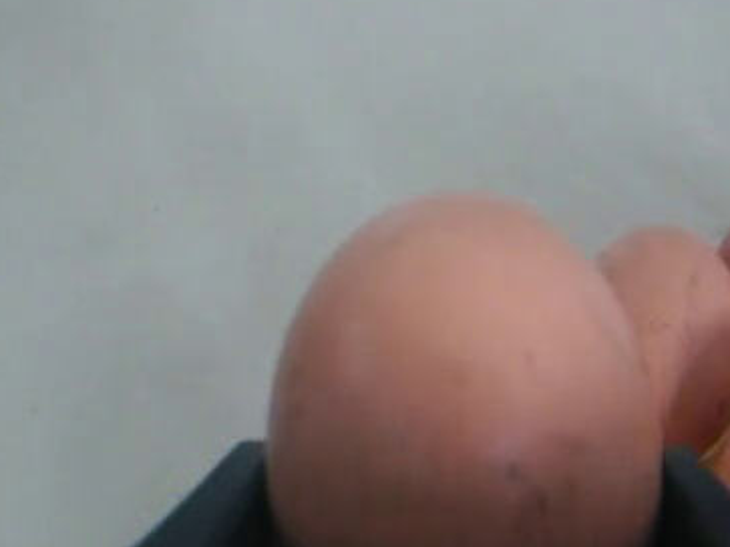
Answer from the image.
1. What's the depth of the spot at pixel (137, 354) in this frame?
Estimated at 33.0 centimeters.
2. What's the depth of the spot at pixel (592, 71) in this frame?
Estimated at 40.1 centimeters.
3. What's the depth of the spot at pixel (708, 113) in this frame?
Estimated at 36.8 centimeters.
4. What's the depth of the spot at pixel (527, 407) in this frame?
Estimated at 9.1 centimeters.
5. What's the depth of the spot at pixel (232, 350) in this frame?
Estimated at 32.4 centimeters.
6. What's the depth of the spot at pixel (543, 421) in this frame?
Estimated at 9.1 centimeters.
